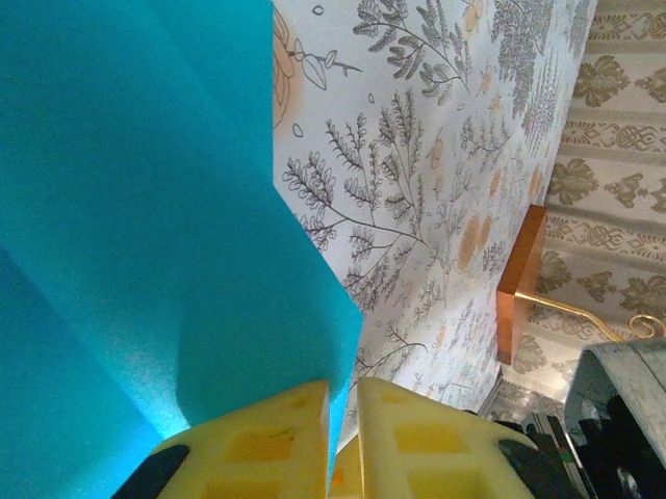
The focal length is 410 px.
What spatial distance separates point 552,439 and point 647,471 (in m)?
0.061

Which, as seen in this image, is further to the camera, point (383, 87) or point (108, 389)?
point (383, 87)

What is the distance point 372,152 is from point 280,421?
0.319 feet

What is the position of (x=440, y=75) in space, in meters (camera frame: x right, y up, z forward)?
(0.044, 0.075, 0.172)

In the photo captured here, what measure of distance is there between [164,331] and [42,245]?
0.082 feet

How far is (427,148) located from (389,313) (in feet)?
0.254

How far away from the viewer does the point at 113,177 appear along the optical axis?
0.062 meters

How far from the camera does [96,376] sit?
0.230 feet

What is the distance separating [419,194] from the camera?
0.609ft

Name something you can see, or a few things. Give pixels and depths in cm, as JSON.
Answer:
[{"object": "orange-brown board", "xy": [520, 281], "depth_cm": 42.4}, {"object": "paper", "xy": [155, 207], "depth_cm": 6.8}]

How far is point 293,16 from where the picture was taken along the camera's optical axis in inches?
3.74

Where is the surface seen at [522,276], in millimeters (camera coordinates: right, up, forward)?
(198, -28, 430)

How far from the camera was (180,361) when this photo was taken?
0.077 metres

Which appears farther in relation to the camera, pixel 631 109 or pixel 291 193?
pixel 631 109

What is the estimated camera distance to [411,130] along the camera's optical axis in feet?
0.530

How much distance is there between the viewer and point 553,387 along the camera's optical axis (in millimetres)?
636

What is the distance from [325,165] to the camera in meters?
0.120

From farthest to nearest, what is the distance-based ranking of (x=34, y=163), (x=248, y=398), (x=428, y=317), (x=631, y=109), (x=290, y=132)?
1. (x=631, y=109)
2. (x=428, y=317)
3. (x=290, y=132)
4. (x=248, y=398)
5. (x=34, y=163)
